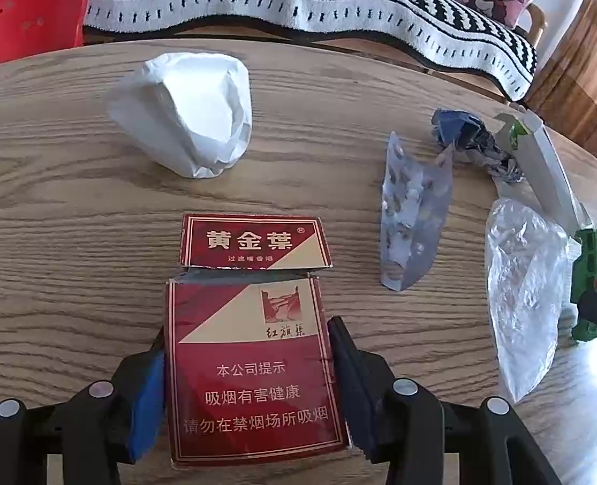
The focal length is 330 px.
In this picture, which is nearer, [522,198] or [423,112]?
[522,198]

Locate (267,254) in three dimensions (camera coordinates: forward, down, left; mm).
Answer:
(118, 4, 11)

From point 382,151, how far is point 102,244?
18.5cm

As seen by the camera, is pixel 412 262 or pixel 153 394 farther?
pixel 412 262

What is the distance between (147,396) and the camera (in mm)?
73

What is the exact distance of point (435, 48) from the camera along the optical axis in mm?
761

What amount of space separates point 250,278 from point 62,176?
136 mm

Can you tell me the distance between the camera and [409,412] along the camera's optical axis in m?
0.069

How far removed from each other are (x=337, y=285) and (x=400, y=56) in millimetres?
872

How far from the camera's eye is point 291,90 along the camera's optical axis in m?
0.242

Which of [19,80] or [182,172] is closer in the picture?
[182,172]

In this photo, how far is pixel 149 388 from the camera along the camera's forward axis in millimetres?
76

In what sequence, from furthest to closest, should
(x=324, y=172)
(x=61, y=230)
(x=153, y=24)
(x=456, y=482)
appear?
(x=153, y=24)
(x=324, y=172)
(x=61, y=230)
(x=456, y=482)

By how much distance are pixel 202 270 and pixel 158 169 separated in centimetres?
9.0

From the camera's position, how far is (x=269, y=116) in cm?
21.6

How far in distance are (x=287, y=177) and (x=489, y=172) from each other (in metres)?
0.174

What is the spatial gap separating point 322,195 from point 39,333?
0.160 metres

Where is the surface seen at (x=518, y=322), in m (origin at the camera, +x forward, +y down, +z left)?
(0.136, 0.039, -0.113)

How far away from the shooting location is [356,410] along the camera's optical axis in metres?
0.082

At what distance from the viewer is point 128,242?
14.1 cm

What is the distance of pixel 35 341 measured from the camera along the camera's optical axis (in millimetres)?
103

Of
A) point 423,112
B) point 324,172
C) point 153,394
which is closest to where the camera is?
point 153,394

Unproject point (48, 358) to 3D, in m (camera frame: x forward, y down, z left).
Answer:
(0.101, 0.049, 0.102)
